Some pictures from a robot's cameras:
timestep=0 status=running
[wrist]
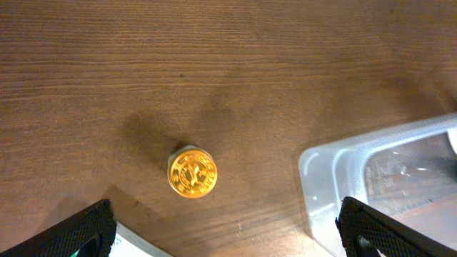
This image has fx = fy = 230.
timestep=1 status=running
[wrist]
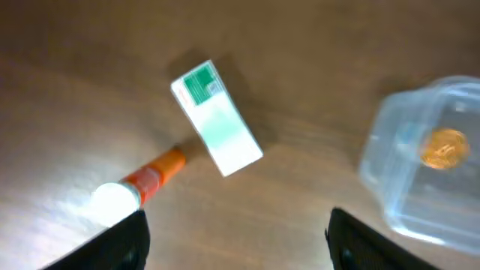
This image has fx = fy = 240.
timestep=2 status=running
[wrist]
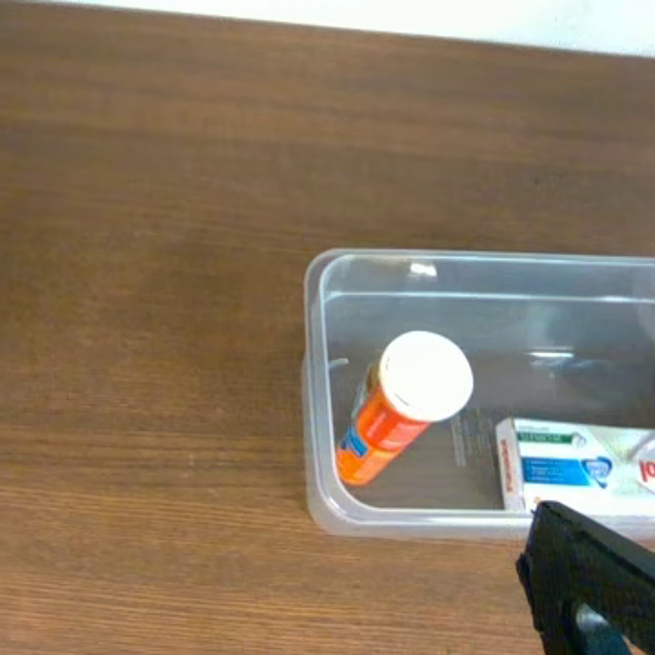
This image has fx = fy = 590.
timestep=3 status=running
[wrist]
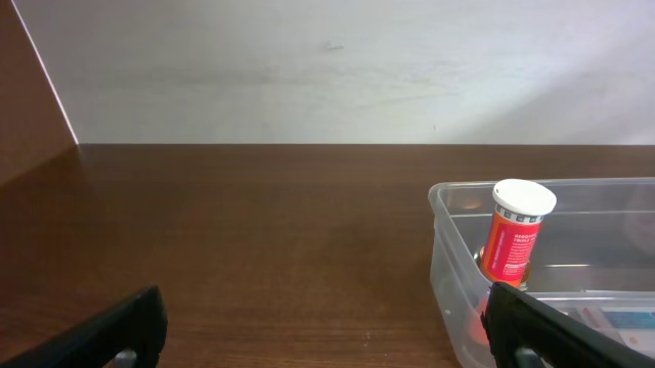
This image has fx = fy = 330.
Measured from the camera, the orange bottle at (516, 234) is 20.3 centimetres away.
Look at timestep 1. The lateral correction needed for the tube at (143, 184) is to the left.
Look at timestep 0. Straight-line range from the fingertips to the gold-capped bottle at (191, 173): 9.7 centimetres.
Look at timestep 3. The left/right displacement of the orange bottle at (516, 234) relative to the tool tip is 11.5 centimetres right.
